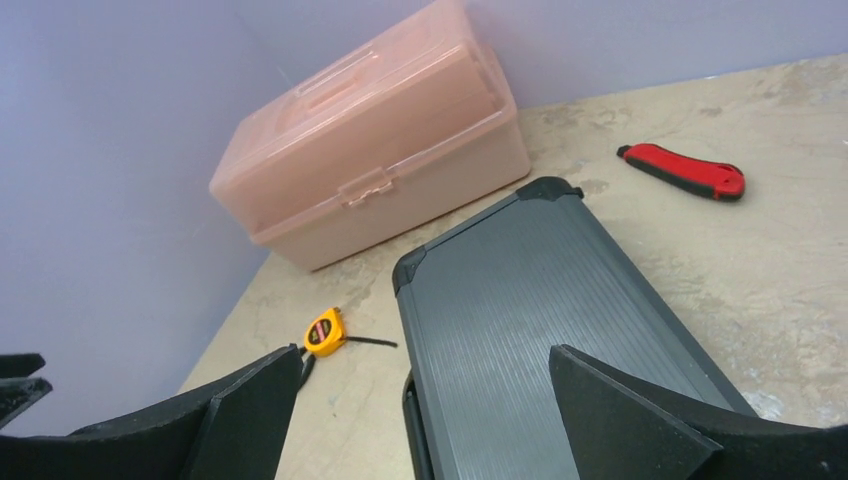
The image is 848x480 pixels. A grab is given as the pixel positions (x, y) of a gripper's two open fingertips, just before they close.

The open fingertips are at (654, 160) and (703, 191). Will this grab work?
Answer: No

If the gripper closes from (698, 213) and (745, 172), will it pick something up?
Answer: No

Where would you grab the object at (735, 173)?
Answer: [[653, 196], [702, 153]]

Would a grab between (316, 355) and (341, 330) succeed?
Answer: No

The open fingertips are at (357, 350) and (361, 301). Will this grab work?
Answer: No

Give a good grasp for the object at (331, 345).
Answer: [[313, 363], [347, 310]]

